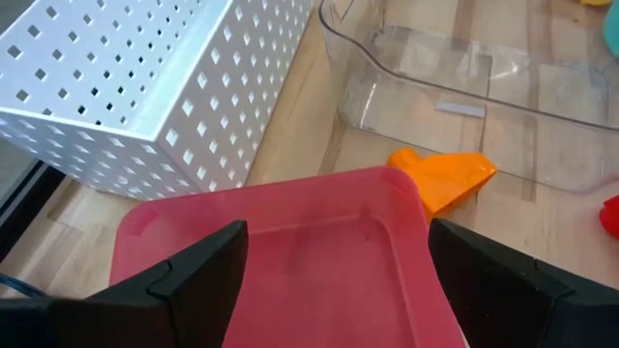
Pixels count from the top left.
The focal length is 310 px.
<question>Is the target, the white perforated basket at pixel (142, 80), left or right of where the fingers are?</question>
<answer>Left, I think.</answer>
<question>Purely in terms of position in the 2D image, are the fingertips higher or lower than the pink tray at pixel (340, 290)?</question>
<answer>In the 2D image, the fingertips appear higher than the pink tray at pixel (340, 290).</answer>
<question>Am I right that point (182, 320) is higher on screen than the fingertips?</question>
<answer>Nope.</answer>
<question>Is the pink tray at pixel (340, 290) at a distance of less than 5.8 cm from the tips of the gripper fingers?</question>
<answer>nope</answer>
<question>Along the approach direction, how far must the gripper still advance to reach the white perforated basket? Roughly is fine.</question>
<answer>23 cm forward.</answer>
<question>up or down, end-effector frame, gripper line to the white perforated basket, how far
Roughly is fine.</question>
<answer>Target offset 4 cm up.</answer>
